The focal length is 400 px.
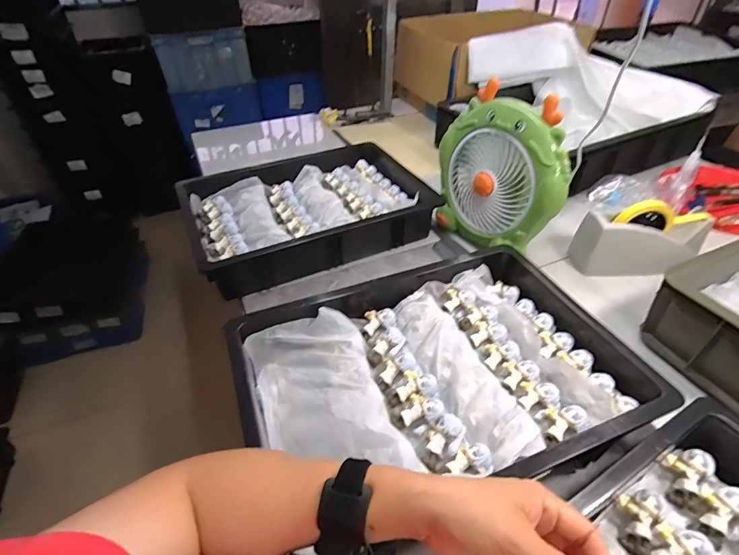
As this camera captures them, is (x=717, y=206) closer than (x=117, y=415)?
Yes

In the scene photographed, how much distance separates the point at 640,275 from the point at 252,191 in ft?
2.602

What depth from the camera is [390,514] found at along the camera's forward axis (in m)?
0.271

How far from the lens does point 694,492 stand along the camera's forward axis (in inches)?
15.47

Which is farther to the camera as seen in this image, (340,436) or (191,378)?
(191,378)

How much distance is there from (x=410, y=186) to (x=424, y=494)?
2.156 feet

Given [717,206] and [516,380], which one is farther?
[717,206]

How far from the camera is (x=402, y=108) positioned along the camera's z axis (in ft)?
5.180

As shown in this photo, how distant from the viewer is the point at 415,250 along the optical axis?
77.6 centimetres

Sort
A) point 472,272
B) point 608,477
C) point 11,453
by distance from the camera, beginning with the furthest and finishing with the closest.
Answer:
1. point 11,453
2. point 472,272
3. point 608,477

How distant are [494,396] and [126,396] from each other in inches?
66.58

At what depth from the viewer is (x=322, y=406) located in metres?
0.459

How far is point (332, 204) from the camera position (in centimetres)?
82.0

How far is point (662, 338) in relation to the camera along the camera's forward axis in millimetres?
567

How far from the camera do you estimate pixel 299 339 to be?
0.536m

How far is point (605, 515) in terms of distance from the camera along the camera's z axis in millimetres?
398

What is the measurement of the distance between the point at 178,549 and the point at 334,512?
0.110m

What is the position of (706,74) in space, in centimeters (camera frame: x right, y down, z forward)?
(110.5, -66.6, 129.9)

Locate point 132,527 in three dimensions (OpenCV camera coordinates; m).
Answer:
(-0.158, 0.167, 0.265)

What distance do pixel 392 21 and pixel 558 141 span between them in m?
0.819

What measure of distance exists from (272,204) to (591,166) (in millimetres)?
712

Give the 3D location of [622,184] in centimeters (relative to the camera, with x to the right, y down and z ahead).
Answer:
(55.4, -20.3, 86.8)

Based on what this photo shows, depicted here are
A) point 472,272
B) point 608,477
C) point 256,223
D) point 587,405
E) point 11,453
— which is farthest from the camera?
point 11,453
